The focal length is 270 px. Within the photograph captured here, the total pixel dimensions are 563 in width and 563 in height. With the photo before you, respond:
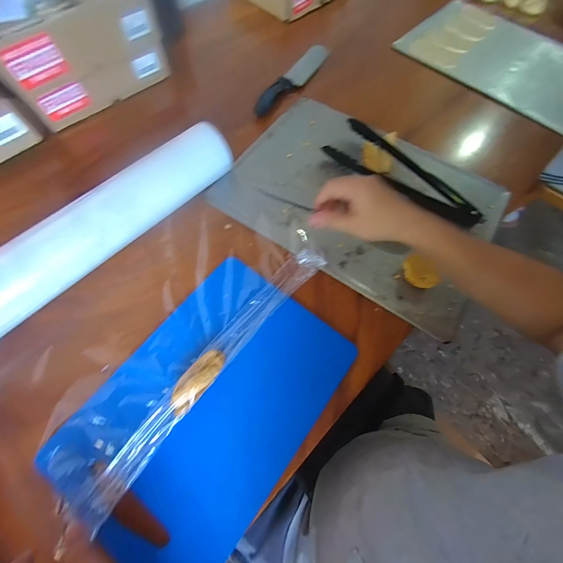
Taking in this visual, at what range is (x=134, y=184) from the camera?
360mm

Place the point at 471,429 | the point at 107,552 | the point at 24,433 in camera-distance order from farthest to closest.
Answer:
the point at 471,429
the point at 24,433
the point at 107,552

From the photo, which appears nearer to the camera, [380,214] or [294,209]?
[380,214]

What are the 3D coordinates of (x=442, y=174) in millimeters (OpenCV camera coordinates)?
(286, -190, 473)

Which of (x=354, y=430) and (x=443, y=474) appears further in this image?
(x=354, y=430)

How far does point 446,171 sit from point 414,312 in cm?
27.9

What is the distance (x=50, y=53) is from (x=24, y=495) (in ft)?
2.00

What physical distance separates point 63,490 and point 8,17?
25.05 inches

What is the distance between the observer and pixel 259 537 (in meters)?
0.43

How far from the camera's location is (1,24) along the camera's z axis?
1.238ft

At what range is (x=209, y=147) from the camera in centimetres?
40.2

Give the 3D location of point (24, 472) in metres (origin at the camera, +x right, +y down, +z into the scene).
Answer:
(-0.294, 0.219, 0.305)

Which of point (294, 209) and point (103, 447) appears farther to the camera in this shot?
point (294, 209)

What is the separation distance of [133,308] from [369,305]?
34.0cm

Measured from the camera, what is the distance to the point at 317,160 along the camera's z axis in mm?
508

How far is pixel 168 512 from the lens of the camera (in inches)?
11.50

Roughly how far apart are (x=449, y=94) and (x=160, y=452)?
91.1 centimetres

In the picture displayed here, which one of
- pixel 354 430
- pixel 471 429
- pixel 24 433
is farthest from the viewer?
pixel 471 429

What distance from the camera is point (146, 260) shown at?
0.39m

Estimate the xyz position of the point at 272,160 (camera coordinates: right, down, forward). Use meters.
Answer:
(-0.017, -0.224, 0.493)

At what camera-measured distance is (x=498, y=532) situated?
0.623ft

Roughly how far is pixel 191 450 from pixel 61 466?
0.458ft

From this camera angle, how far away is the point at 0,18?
1.247ft
